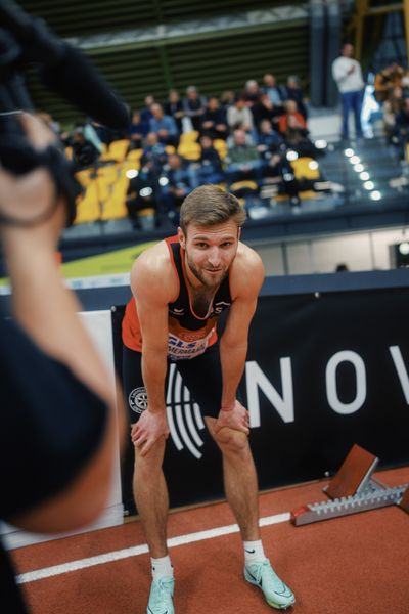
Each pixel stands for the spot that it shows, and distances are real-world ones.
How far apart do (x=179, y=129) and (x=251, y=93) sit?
5.61ft

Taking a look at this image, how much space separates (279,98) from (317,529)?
10.4 metres

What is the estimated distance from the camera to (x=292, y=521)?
2.95 metres

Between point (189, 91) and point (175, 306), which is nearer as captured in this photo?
point (175, 306)

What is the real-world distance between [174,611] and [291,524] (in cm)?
95

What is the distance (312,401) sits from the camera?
3.42m

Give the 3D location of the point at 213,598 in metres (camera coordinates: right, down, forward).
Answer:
(0.04, 1.31, 2.35)

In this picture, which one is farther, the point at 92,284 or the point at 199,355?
the point at 92,284

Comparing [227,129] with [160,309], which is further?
[227,129]

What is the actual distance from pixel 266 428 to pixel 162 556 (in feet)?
4.01

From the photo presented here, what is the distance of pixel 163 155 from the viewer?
29.7 feet

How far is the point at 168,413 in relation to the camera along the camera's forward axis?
3184 mm

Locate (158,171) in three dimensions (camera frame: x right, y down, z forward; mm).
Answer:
(-771, -2294, 8828)

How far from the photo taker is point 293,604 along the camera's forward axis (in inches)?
88.8

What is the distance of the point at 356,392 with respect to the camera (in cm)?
349

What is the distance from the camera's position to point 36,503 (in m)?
0.61

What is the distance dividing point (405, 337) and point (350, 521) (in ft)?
4.29

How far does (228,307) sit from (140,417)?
0.67m

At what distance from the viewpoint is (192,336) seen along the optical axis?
2.47 m

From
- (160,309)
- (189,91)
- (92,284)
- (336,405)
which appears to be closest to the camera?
(160,309)

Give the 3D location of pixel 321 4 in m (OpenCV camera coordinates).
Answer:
(3.22, -8.32, 14.36)

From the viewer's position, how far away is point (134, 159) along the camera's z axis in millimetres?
9398

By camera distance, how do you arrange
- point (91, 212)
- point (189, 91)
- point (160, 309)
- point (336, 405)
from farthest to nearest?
point (189, 91) → point (91, 212) → point (336, 405) → point (160, 309)
